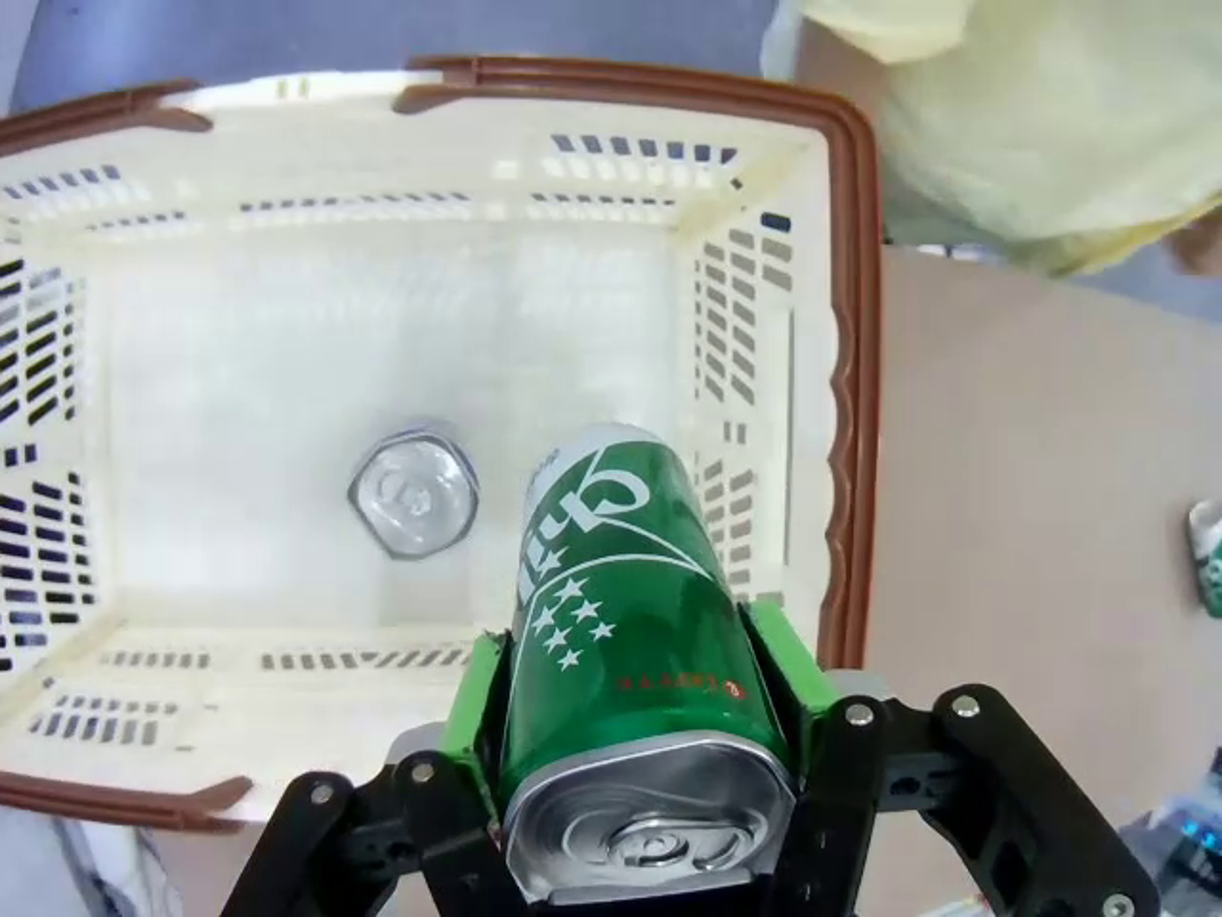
i wonder if the silver-topped can seen at (411, 493) is wider than 20 cm
Answer: no
Which has the lower depth value, the cream slotted plastic basket seen at (850, 383) or the slim green aluminium can seen at (623, 595)?
Answer: the slim green aluminium can
